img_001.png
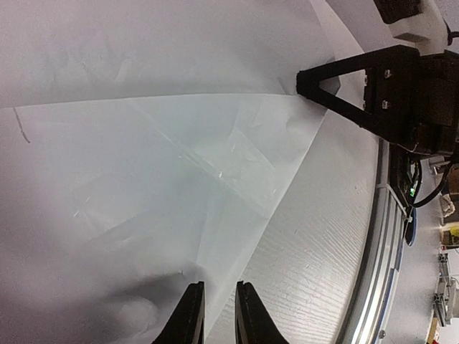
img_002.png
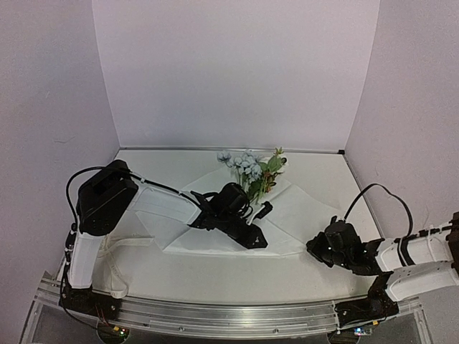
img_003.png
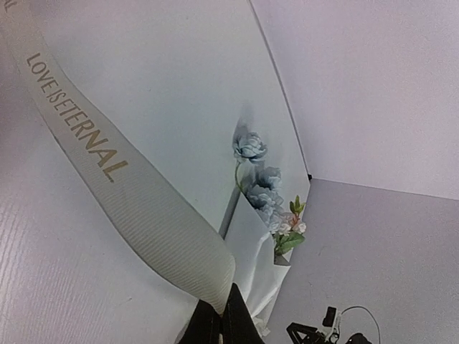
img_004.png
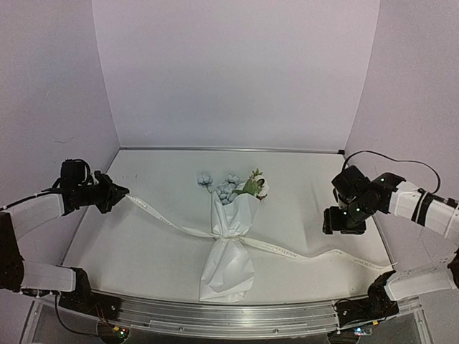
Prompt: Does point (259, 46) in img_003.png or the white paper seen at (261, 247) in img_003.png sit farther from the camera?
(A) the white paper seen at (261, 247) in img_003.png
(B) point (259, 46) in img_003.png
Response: B

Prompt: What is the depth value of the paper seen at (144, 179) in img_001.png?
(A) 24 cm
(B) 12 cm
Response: B

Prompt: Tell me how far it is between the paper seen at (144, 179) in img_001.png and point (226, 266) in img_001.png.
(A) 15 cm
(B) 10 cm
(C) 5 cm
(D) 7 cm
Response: D

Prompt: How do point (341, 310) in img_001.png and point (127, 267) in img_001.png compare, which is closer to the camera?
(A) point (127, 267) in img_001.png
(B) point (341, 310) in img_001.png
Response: A

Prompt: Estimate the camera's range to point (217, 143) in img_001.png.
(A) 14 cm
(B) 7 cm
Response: A

